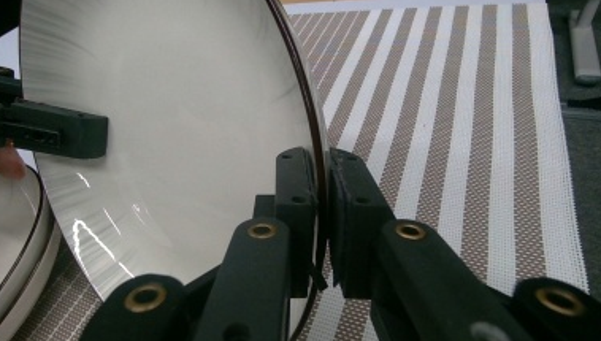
Q1. Which object, pixel 179,168 or pixel 459,88, has more distance to the camera?
A1. Pixel 459,88

Q2. Which object, pixel 203,230 or pixel 61,292, has more distance to the camera?
A2. Pixel 61,292

Q3. Which object, pixel 27,100 or pixel 522,24, has more distance to the camera?
A3. Pixel 522,24

Q4. Give me the direct distance from pixel 522,24 to pixel 27,100. Use centimetres.
A4. About 34.4 centimeters

Q5. Taking depth into account, what's the distance between pixel 440,324 and pixel 459,88? Use centimetres.
A5. About 22.7 centimeters

Q6. Find the distance between pixel 440,324 and the camera. Use centimetres.
A6. About 4.8 centimeters

Q7. Tell me how far it is between pixel 61,292 and pixel 203,230. Use centimetres.
A7. About 10.5 centimeters

